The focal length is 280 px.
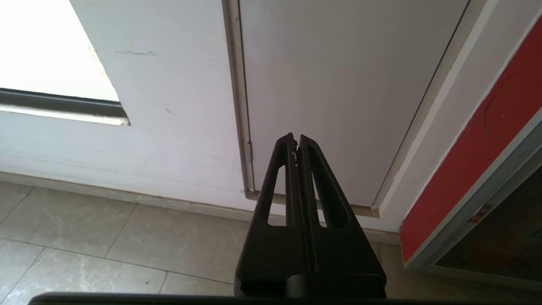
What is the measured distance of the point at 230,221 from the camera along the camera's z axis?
1.323 metres

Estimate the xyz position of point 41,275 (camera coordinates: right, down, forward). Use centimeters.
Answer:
(-96.5, 50.8, 115.5)

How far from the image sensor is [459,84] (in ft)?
2.241

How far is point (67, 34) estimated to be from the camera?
86.0 cm

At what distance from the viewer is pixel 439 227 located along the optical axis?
82.0cm

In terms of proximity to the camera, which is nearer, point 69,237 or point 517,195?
point 517,195

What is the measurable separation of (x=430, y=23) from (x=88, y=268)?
148.7cm

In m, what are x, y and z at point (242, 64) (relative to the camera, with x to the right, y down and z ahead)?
(-0.085, -0.255, 0.786)

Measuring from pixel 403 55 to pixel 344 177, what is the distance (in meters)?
0.493

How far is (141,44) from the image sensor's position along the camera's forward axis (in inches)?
29.93

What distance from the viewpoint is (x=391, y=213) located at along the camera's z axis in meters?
1.099

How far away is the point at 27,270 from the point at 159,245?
0.539 m

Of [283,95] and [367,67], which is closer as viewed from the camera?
[367,67]

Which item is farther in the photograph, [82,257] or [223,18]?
[82,257]

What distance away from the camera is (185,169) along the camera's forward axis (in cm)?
114.1

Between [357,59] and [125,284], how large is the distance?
1.204 metres

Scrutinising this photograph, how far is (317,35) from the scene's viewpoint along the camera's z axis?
2.272ft
